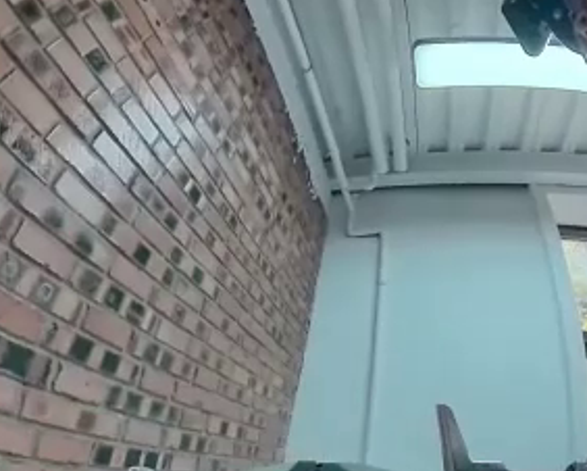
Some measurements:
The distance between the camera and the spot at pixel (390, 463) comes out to 106 cm.
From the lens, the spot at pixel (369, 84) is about 150 cm away.
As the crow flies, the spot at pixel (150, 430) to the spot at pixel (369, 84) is 164 cm.
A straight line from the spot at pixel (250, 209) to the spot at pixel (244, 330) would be 43 cm long.
